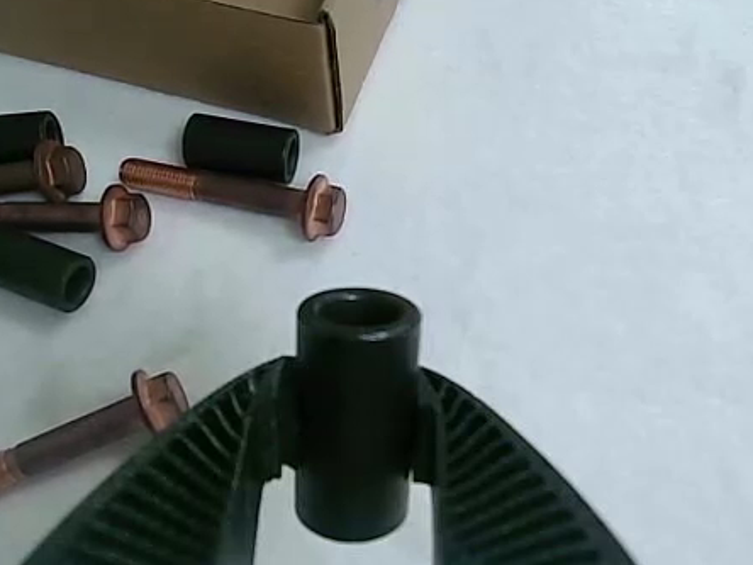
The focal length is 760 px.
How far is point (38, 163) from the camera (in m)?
0.237
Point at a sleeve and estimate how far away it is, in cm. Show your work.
Position in the image: (358, 330)
Edges: (353, 542), (362, 289)
Apparent size = sqrt((362 - 353)^2 + (542 - 289)^2) = 253 px
Physical size: about 4.6 cm
Distance from the camera = focal length * physical size / apparent size = 760 * 4.6 / 253 = 13.8 cm
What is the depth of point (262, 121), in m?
0.262
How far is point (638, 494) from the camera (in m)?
0.203
